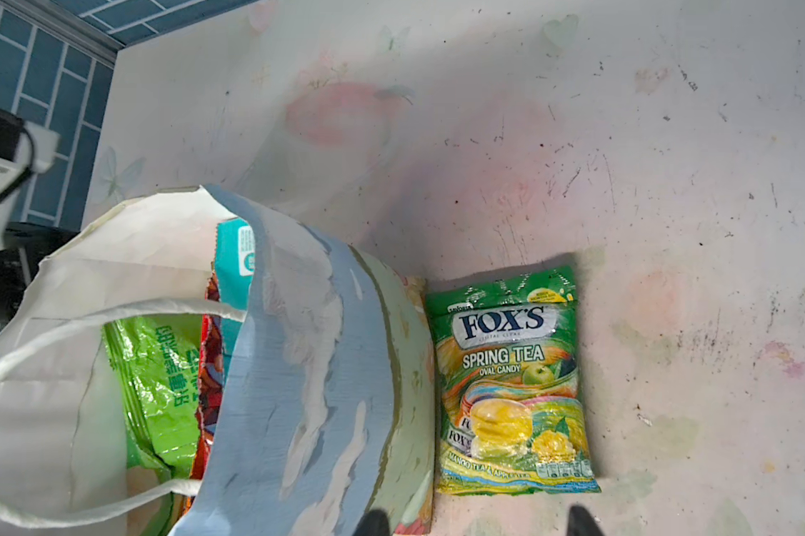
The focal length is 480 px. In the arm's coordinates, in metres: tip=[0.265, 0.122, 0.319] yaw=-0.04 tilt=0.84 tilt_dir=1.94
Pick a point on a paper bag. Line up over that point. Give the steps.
Paper bag: pixel (305, 374)
Where the gripper would land: (628, 441)
Error right in the picture: about -0.121 m
Error up in the picture: about 0.036 m
Picture right, in the arm's axes = (cos(yaw), sin(yaw)) = (cos(-0.04), sin(-0.04)) = (0.999, -0.040)
Picture up, in the arm's axes = (-sin(yaw), cos(yaw)) = (0.040, 0.999)
Move = error right * picture right + error up * picture up = -0.121 * (0.999, -0.040) + 0.036 * (0.040, 0.999) = (-0.119, 0.041) m
Goal = tip + move = (0.265, 0.122) + (-0.119, 0.041) = (0.146, 0.163) m
Distance to move = sqrt((-0.119)^2 + 0.041^2) = 0.126 m
Lined up to begin with (within 0.02 m)? 0.126 >= 0.02, so no
